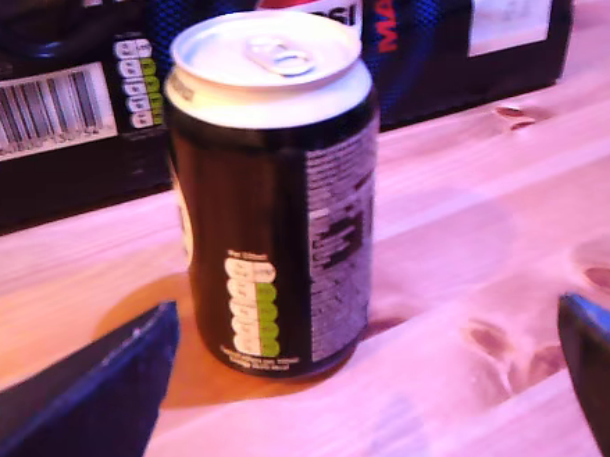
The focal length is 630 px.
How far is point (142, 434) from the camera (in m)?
0.116
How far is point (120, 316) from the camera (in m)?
0.247
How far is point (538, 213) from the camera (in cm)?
30.6
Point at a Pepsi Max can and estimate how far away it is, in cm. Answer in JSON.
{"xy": [271, 106], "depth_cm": 16.4}
